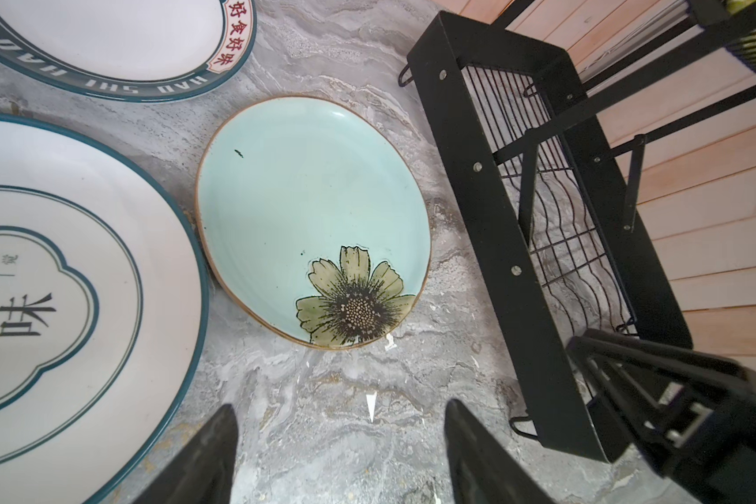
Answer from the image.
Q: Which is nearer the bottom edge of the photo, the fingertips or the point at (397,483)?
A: The point at (397,483) is closer to the bottom edge than the fingertips.
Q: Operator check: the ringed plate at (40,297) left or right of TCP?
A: Left.
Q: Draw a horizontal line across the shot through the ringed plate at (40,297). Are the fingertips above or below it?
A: In the shot, the fingertips are below the ringed plate at (40,297).
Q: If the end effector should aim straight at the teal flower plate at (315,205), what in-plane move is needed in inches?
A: Needs 0.8 in left and 0.2 in up to point at the teal flower plate at (315,205).
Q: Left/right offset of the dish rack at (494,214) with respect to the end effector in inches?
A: 5.7 in right, approximately.
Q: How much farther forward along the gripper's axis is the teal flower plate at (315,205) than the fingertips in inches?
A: Close to 7.2 in.
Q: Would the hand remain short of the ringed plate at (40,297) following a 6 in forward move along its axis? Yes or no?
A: No
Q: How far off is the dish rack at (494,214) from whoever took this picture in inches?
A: 10.8 in.
